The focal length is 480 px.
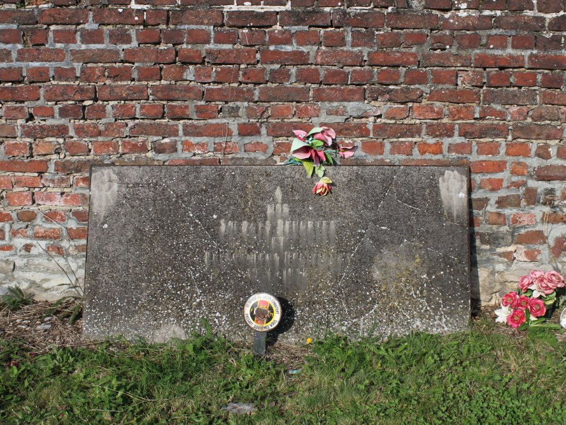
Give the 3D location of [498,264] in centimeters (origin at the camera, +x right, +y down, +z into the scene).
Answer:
(134, 32, 301)

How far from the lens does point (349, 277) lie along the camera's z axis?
2716 millimetres

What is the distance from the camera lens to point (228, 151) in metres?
2.96

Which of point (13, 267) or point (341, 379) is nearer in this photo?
point (341, 379)

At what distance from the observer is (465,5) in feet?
9.36

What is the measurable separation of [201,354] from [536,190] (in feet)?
7.23

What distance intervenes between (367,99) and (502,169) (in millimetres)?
932

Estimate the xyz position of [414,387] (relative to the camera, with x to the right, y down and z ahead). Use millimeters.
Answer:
(596, 795, 2197)

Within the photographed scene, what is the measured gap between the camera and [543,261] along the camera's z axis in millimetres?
3008

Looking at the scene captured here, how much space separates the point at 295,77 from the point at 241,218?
0.91m

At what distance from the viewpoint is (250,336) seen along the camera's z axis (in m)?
2.68

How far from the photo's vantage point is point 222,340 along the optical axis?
2616mm

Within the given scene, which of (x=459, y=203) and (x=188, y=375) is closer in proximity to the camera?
(x=188, y=375)

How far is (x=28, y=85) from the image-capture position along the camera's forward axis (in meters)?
2.94

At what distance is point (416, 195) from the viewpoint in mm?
2766

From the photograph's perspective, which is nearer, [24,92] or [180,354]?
[180,354]

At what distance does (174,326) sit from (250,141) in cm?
117

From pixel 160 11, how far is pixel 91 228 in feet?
4.36

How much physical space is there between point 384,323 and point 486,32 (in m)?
1.81

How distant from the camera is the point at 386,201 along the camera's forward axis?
9.05 ft

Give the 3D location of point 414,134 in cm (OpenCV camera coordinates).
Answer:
(80, -48, 294)
